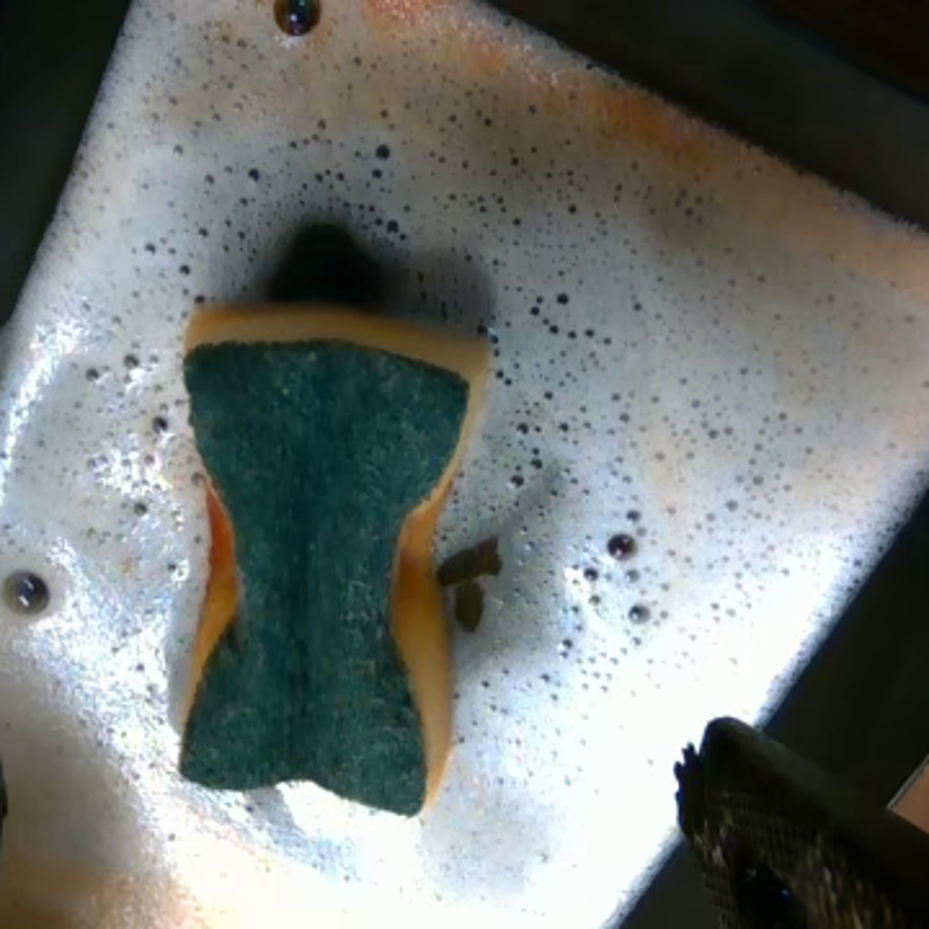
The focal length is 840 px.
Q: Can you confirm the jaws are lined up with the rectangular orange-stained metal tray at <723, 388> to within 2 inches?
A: No
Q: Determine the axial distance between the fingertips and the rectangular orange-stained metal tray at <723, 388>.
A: Approximately 3.2 inches
